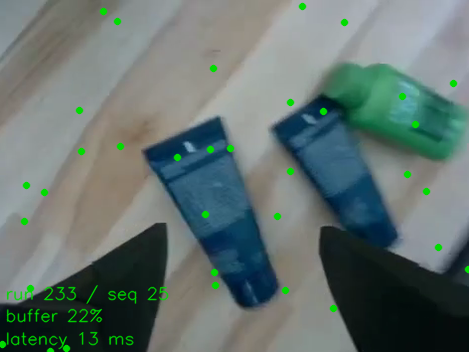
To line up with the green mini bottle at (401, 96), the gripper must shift right.
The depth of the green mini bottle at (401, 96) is 18.3cm.
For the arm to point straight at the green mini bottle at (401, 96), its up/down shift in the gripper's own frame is 3.9cm up.
